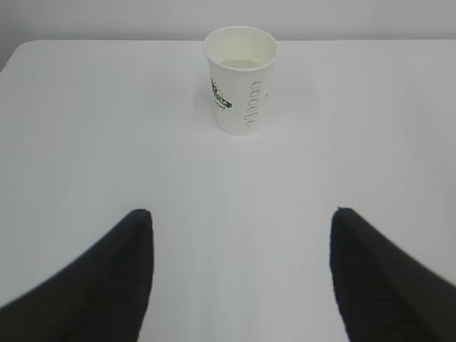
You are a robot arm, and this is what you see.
To grasp the cup at (x=241, y=80), the gripper must open about 3 inches.
The range from the camera to the cup at (x=241, y=80) is 17 inches.
